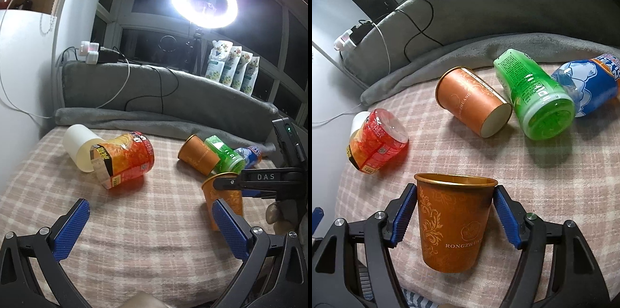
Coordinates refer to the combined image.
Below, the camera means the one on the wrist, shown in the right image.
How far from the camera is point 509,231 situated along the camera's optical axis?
0.080m

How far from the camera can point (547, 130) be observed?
0.133 metres

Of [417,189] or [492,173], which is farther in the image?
[492,173]

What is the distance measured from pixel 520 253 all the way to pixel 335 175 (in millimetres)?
552

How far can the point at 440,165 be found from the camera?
197mm

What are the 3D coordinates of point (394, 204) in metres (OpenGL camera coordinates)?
(-0.047, -0.034, -0.085)

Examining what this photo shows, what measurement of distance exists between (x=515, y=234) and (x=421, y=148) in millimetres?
191

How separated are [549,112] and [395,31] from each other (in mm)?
344

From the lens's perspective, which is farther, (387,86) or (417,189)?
(387,86)

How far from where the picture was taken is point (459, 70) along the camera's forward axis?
0.164 m

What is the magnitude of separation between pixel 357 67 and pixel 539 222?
1.831ft

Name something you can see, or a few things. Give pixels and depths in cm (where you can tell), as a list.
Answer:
- green cup (535,95): 11.2 cm
- blue cup (590,83)
- red-orange snack cup (377,140): 18.2 cm
- orange paper cup (455,223): 8.9 cm

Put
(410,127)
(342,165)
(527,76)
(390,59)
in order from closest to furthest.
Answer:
(527,76) → (410,127) → (390,59) → (342,165)

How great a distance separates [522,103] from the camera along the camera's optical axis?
0.126m

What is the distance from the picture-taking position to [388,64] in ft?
1.020

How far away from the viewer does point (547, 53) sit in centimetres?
17.3

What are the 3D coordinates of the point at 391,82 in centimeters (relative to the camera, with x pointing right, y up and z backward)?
(-19.9, 19.6, -32.2)

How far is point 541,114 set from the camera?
11.2 cm
